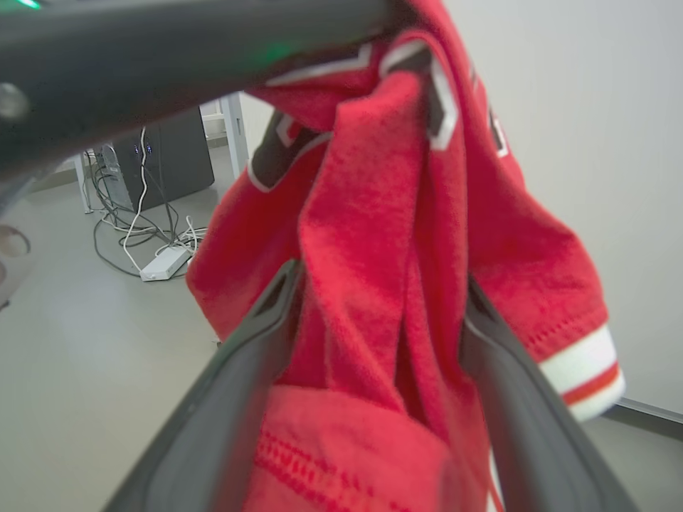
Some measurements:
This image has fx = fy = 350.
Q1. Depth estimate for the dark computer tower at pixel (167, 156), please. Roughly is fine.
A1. Approximately 185 cm.

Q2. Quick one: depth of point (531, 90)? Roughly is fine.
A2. 44 cm from the camera.

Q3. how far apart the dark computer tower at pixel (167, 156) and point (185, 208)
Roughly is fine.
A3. Roughly 29 cm in a straight line.

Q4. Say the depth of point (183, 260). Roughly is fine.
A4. Maybe 125 cm.

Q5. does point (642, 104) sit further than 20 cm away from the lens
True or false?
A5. true

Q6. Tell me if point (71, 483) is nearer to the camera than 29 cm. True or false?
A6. false

